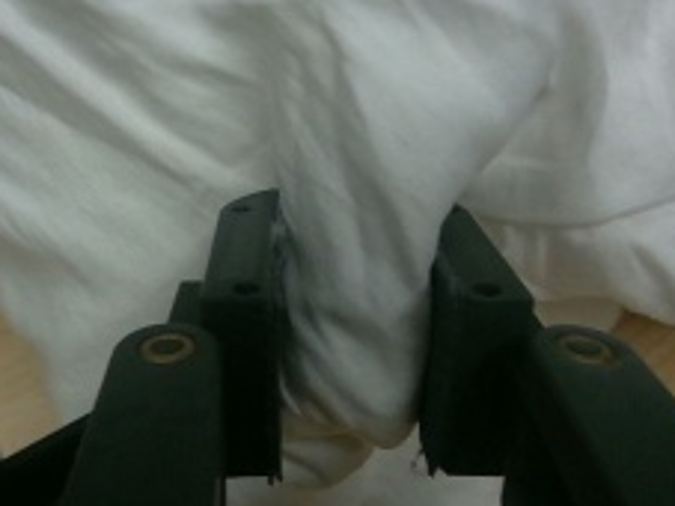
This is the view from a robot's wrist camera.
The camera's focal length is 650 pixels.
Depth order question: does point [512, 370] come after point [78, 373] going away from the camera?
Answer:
nope
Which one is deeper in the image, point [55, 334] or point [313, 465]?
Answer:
point [55, 334]
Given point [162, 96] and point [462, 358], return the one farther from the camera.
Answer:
point [162, 96]
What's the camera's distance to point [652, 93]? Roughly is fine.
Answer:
14 cm
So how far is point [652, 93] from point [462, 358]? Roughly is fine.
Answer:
9 cm
